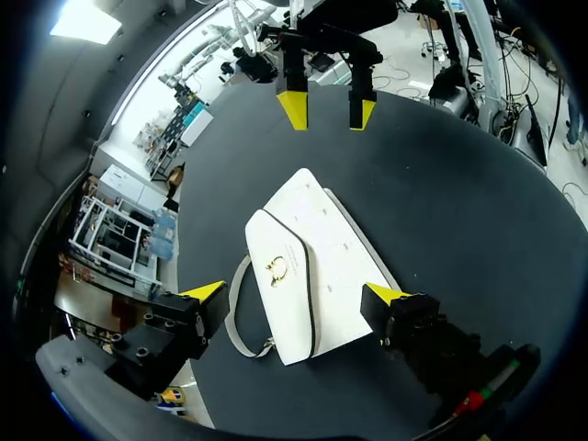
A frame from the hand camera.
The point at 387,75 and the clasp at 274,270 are 227 centimeters apart.
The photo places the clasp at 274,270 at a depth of 21 centimeters.
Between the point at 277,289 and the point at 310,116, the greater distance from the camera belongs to the point at 310,116.
